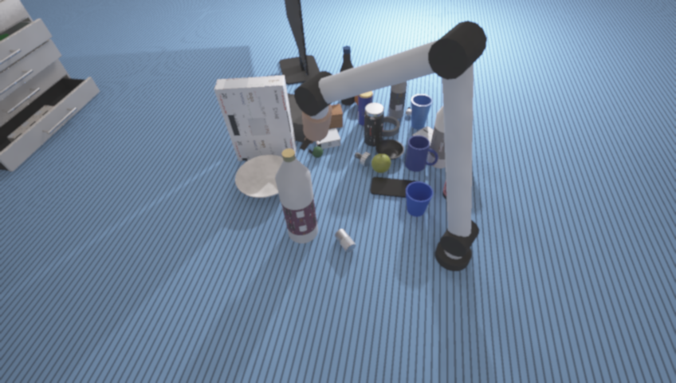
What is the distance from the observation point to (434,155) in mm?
1186

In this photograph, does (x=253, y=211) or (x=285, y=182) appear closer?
(x=285, y=182)

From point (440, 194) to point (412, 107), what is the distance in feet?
1.151

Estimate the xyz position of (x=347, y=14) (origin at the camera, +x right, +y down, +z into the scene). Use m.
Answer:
(0.056, -0.997, 2.036)

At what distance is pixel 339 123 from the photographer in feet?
4.466

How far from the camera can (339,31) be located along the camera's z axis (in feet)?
6.246

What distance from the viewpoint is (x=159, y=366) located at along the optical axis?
0.830 meters

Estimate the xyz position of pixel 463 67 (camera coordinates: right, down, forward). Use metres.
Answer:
(0.204, -0.201, 0.586)

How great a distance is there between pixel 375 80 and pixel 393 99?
2.238ft

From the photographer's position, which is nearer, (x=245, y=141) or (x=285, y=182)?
(x=285, y=182)

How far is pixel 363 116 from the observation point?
52.61 inches

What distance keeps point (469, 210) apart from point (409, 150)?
1.247 feet

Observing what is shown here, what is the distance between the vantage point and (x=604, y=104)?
1409mm

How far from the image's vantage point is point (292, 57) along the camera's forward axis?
1720 mm

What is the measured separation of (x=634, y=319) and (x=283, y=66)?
1.535 metres

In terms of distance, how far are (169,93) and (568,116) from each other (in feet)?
5.356

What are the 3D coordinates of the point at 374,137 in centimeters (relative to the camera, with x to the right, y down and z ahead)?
(12.7, -18.8, 125.8)

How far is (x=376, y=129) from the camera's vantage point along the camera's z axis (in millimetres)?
1233

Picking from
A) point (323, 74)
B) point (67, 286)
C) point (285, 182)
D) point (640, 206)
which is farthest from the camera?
point (640, 206)

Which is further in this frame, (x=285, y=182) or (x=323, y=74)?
(x=285, y=182)

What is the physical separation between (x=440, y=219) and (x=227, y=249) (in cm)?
62.8

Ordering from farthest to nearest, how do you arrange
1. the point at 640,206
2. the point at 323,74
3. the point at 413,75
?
the point at 640,206 → the point at 323,74 → the point at 413,75

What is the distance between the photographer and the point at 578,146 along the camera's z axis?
125.8cm
